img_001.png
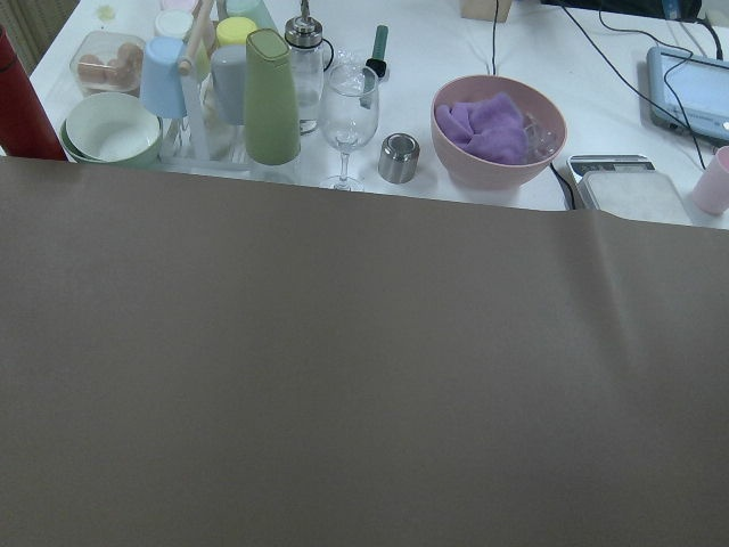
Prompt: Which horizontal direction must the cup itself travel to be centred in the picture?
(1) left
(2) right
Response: (2) right

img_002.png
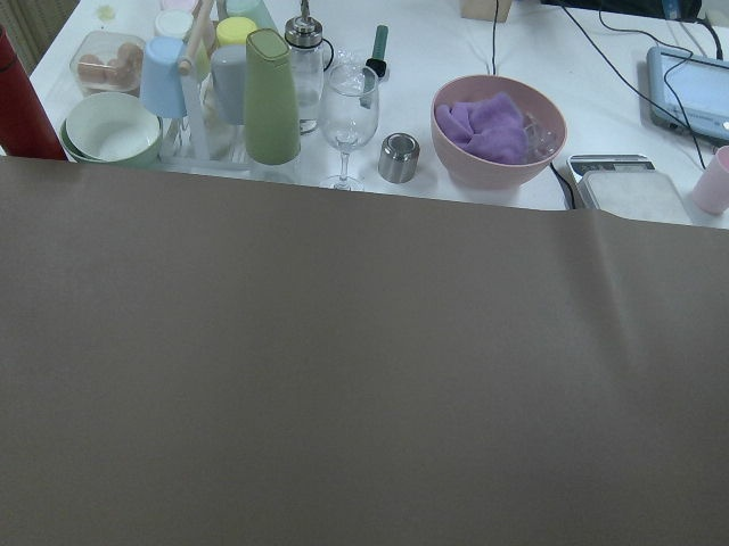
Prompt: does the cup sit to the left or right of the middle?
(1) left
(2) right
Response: (1) left

